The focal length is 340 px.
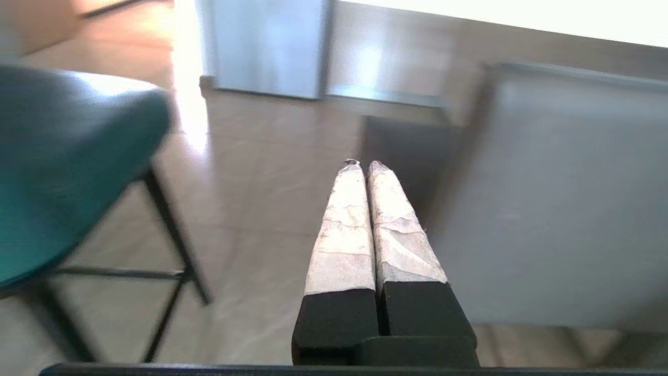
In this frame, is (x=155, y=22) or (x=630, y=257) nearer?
(x=630, y=257)

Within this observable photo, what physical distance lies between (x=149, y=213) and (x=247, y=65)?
111.8 centimetres

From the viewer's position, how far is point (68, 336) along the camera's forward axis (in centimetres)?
43.0

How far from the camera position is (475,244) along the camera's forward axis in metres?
0.295

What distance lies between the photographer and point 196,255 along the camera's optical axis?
1.051 m

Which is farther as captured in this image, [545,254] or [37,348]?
[37,348]

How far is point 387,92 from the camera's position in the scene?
2.120 meters

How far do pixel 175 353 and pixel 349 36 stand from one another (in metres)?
1.747

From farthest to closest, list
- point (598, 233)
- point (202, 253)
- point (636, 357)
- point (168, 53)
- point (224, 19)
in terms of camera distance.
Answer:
point (168, 53), point (224, 19), point (202, 253), point (636, 357), point (598, 233)

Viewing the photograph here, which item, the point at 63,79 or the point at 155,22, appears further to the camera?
the point at 155,22

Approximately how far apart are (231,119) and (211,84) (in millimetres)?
447

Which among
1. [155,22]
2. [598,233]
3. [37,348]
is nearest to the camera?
[598,233]

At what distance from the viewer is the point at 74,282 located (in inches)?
35.81

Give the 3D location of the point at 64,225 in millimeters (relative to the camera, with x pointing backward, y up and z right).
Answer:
(-354, -34, -287)

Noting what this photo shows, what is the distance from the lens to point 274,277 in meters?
1.027

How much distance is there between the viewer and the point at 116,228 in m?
1.082

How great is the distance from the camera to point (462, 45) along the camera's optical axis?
1785mm

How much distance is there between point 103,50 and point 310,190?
75.59 inches

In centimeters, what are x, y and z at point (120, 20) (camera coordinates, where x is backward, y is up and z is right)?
(-282.4, 145.7, -181.7)

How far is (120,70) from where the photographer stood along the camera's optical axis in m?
2.046

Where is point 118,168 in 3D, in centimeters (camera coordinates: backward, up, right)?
(-43.7, 3.1, -28.3)

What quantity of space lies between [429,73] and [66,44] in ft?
7.815

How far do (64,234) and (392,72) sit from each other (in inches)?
77.15
